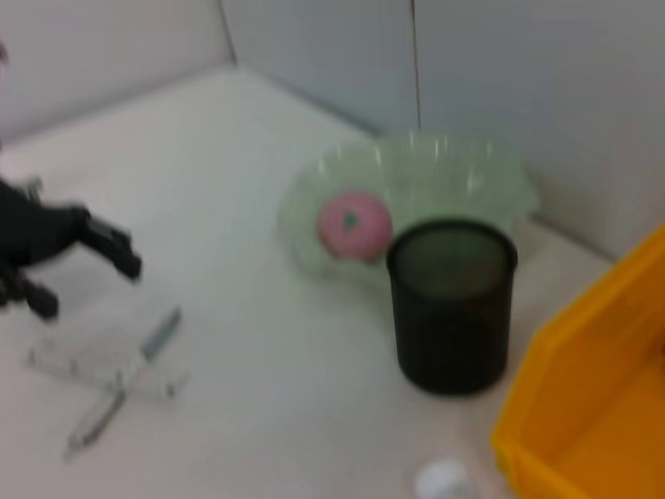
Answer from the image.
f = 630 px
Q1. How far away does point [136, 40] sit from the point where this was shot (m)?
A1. 0.892 metres.

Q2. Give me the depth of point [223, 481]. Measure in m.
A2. 0.409 metres.

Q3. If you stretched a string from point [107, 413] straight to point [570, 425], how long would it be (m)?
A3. 0.320 metres.

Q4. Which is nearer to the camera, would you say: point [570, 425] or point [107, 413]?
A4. Point [570, 425].

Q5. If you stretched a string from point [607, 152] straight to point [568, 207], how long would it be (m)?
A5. 0.069 metres.

